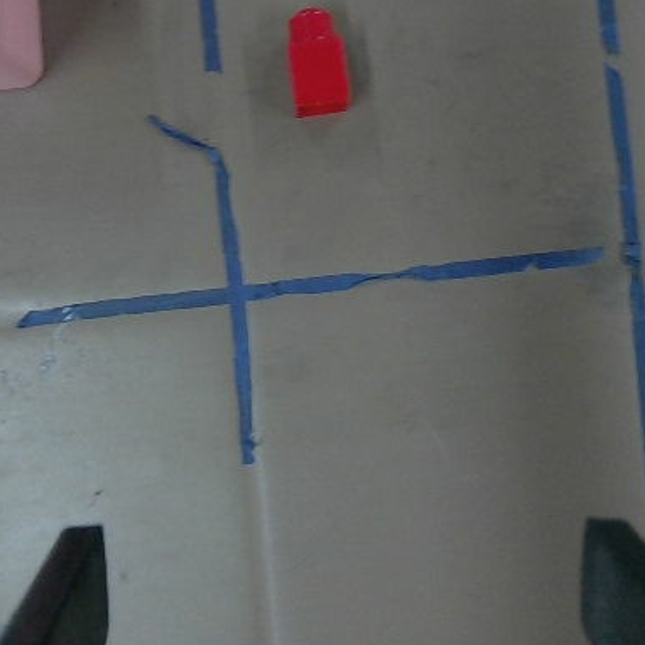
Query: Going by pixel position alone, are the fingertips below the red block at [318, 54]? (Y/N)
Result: Y
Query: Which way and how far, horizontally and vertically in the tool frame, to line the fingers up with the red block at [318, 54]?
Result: 7 mm right / 140 mm up
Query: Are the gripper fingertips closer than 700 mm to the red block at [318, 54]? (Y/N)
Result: Y
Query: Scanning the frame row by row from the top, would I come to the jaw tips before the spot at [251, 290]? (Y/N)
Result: N
